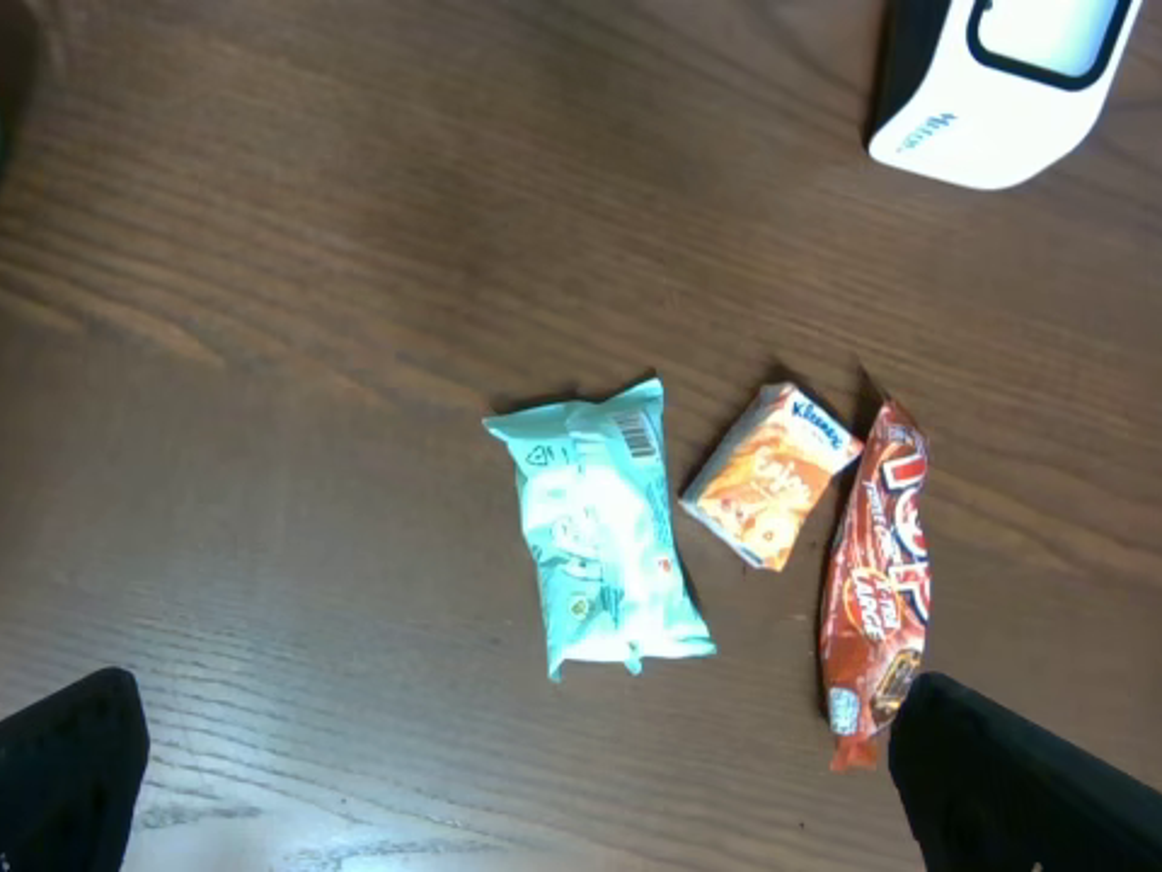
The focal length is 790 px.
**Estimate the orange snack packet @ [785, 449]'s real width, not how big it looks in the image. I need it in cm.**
4.8

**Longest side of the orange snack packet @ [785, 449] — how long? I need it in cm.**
7.2

